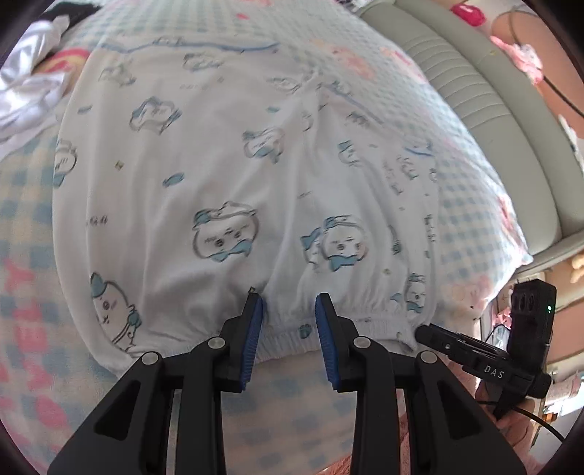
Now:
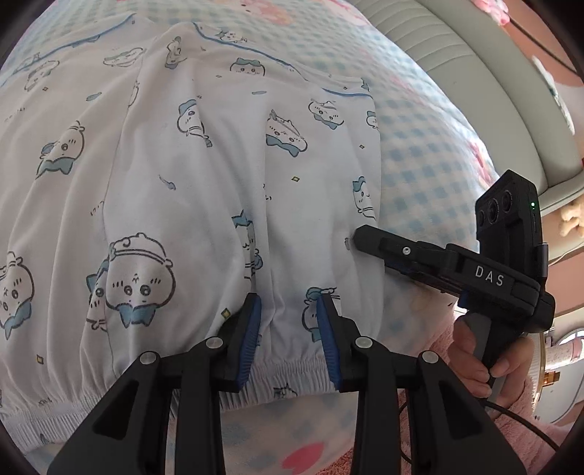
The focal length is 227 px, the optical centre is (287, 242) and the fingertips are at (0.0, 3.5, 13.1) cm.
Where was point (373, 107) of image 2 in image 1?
[434, 165]
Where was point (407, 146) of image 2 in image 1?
[454, 197]
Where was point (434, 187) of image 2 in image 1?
[470, 229]
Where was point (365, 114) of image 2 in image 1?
[429, 170]
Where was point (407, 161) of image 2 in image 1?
[454, 208]
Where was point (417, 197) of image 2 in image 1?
[458, 235]
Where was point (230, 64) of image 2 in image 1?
[347, 115]
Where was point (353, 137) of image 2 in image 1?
[423, 187]
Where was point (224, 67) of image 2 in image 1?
[344, 116]
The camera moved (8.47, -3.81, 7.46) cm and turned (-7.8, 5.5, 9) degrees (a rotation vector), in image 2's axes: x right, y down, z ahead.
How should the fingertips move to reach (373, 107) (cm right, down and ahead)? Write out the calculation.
Match in image 1: (434, 165)
Lens distortion: too large to triangulate
Estimated depth ~ 22.9 cm
Right of the camera ~ 10.7 cm
Down from the camera ~ -16.6 cm
From the fingertips = (right, down, depth) - fingertips = (10.7, -16.6, 22.9) - (0.0, 3.5, 13.1) = (10.7, -20.1, 9.8) cm
Between the fingers? no
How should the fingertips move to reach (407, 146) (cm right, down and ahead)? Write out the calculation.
Match in image 1: (454, 197)
Lens distortion: too large to triangulate
Estimated depth ~ 22.7 cm
Right of the camera ~ 14.4 cm
Down from the camera ~ -11.5 cm
From the fingertips = (right, down, depth) - fingertips = (14.4, -11.5, 22.7) - (0.0, 3.5, 13.1) = (14.4, -15.0, 9.6) cm
Between the fingers? no
